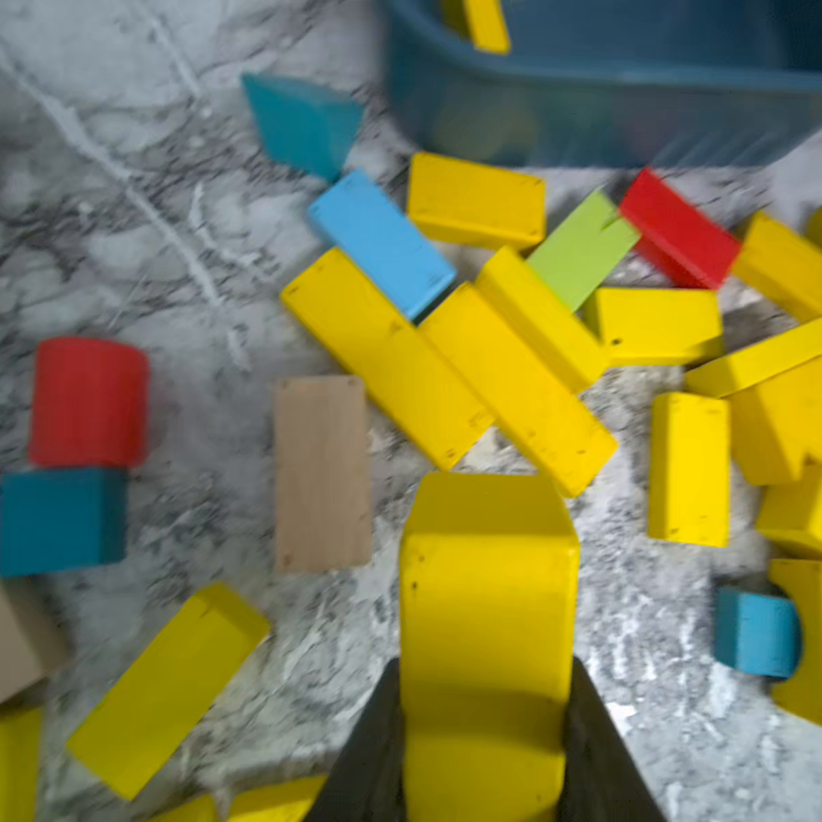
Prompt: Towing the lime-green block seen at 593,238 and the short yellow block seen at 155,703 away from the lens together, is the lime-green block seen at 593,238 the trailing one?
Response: no

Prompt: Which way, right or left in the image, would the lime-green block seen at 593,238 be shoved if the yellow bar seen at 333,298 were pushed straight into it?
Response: right

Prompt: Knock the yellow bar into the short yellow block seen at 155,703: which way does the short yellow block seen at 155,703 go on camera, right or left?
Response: left

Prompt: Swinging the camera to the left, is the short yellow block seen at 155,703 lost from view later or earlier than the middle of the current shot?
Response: later

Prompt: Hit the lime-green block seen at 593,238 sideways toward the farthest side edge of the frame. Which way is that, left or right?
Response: left

